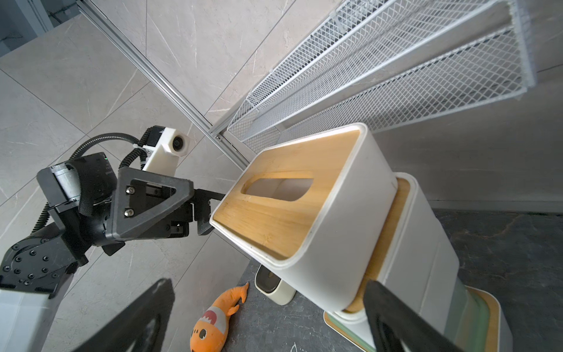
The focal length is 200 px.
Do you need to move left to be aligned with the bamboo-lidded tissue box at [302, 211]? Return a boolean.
false

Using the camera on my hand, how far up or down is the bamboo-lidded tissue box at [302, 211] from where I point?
Moving 0.005 m up aligns it.

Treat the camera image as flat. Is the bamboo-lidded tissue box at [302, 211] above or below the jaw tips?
The bamboo-lidded tissue box at [302, 211] appears above the jaw tips in the camera image.

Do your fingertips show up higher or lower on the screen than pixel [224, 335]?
The fingertips are higher in the camera image.

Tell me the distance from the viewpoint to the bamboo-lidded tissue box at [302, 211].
Estimated at 0.138 m.

